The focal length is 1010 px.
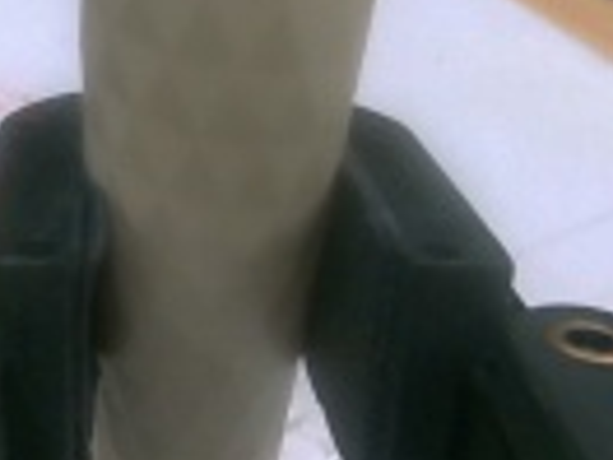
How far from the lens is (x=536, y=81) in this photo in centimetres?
48.1

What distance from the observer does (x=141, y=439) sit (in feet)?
0.33

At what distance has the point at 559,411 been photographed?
0.07 meters

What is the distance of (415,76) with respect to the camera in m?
0.46

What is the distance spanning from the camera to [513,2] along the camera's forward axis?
21.19 inches

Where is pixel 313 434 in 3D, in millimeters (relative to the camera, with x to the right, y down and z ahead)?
(0, 58, 299)

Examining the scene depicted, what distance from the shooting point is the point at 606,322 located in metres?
0.08

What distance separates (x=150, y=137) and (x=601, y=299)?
31.7cm

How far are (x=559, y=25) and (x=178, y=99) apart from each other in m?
0.52

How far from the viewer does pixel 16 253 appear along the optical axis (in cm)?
7.4

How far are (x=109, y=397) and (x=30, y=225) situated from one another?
0.03m

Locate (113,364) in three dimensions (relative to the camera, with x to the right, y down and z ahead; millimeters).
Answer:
(-19, 13, 97)

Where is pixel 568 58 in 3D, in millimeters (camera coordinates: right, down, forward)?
(121, -82, 503)

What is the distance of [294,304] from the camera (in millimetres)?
94

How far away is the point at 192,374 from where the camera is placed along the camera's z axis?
0.09 metres

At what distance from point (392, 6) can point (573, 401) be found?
45.6 centimetres
